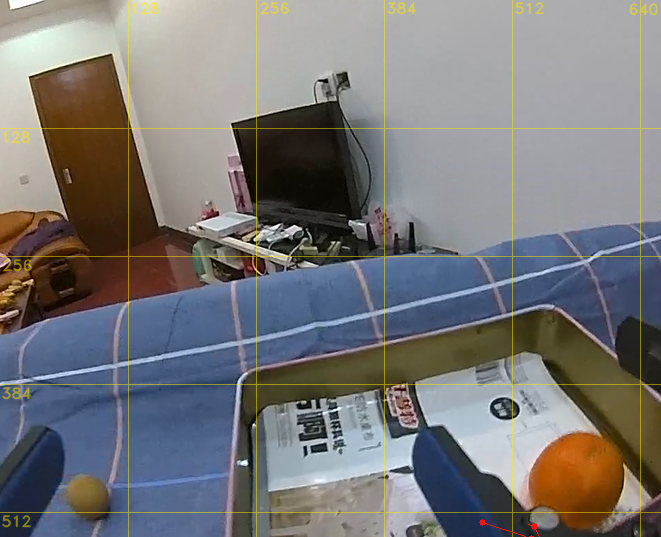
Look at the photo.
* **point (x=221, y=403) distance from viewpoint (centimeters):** 25
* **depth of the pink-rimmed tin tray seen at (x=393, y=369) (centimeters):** 24
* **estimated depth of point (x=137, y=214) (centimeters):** 400
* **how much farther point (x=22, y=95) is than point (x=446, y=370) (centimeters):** 277
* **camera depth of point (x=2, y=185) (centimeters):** 303
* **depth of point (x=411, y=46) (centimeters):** 124
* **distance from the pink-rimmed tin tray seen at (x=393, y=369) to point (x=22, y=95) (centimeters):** 439
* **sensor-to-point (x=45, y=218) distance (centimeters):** 305
